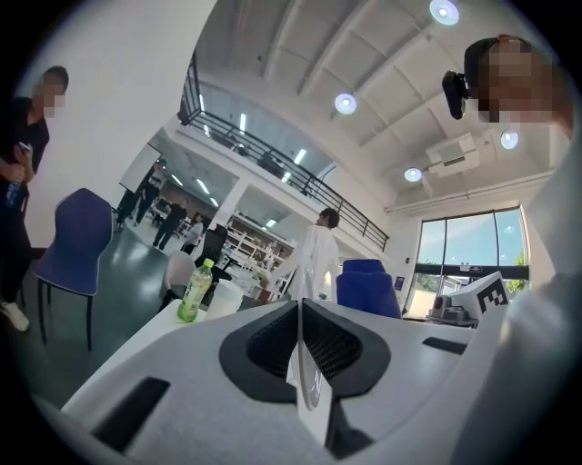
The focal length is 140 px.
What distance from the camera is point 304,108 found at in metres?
3.69

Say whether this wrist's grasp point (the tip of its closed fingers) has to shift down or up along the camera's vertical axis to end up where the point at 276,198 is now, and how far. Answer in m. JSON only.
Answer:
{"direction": "up", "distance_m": 0.841}

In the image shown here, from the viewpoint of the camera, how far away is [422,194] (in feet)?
13.15

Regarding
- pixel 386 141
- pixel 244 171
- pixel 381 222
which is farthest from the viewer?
pixel 381 222

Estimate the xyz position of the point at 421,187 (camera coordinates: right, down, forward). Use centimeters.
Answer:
(495.2, -176.4, 416.1)

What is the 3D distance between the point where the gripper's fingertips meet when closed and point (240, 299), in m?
0.37

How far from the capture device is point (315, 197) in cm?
379.0

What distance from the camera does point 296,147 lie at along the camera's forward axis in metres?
5.21

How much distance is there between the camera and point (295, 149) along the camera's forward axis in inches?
209.35

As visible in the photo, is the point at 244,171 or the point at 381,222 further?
the point at 381,222

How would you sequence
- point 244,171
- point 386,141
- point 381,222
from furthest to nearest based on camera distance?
point 381,222 > point 386,141 > point 244,171

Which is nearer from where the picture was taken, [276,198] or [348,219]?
[276,198]

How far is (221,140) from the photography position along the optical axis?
10.098ft

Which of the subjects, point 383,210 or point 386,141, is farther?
point 383,210

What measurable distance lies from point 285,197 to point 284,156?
1.26 meters

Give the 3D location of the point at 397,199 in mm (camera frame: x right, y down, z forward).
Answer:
(4333, -1398, 4988)

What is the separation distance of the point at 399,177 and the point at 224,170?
236.79 inches

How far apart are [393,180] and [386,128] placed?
218.0cm

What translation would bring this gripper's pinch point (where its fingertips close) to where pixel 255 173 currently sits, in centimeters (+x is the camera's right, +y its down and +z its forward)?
(-93.2, -140.5, 281.5)

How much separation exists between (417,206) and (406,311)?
339.7cm

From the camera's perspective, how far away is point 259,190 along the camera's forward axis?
3.05m

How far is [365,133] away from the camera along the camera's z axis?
155.69 inches

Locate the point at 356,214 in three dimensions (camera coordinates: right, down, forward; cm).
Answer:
(200.3, -57.9, 434.3)

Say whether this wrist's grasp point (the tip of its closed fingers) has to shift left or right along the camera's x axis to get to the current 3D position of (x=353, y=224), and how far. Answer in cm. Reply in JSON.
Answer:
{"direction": "right", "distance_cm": 183.2}

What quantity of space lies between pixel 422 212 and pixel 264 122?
273.86 inches

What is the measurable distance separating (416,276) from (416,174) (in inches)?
122.75

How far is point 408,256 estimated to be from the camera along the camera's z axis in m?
3.69
